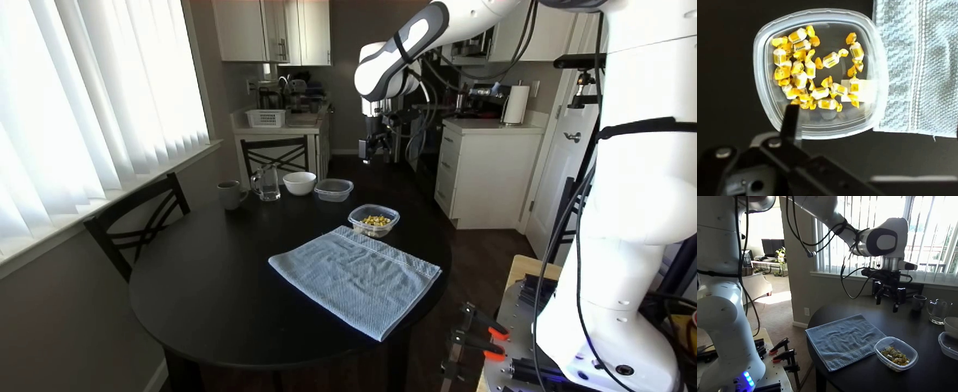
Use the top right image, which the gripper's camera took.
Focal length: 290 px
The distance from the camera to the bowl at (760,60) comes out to 37.9 cm.
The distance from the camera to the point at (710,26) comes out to 41.7 cm.
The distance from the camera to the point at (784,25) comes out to 36.2 cm.
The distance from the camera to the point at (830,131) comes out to 43.4 cm.
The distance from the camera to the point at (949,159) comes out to 46.6 cm.
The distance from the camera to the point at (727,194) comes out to 9.5 cm.
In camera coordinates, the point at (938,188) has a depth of 9.4 cm.
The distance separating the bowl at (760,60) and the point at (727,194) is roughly 30.0 cm.
